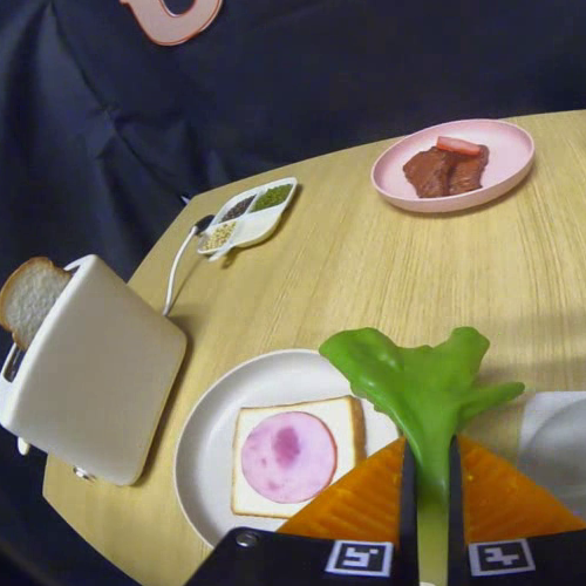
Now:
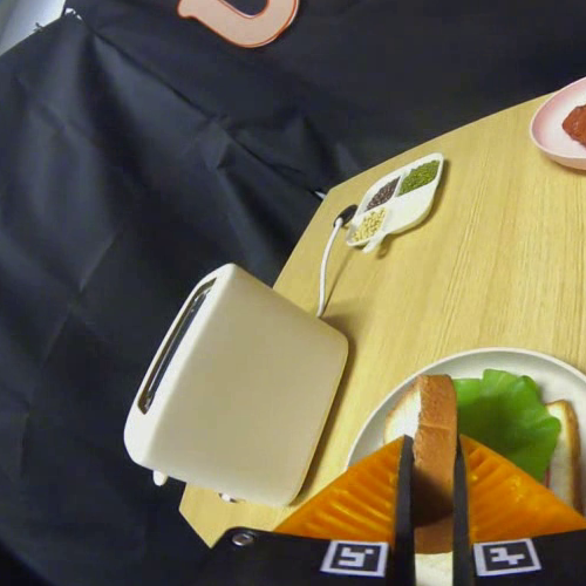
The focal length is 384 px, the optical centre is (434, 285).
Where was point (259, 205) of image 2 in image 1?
[126, 201]
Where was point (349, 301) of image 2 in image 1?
[193, 304]
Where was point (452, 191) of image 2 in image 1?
[297, 214]
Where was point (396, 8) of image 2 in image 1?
[299, 34]
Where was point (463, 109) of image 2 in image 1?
[328, 137]
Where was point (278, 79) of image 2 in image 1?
[176, 80]
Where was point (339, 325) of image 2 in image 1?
[181, 324]
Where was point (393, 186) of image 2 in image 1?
[248, 203]
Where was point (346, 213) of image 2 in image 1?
[202, 222]
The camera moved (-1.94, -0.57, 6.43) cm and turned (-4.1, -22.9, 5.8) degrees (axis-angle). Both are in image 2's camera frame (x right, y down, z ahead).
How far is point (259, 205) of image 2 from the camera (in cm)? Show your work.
Same point in image 1: (126, 201)
Lens distortion: too large to triangulate
Depth ≈ 101.3 cm
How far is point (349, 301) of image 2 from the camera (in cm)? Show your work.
Same point in image 1: (193, 304)
Lens distortion: too large to triangulate
Depth ≈ 47.2 cm
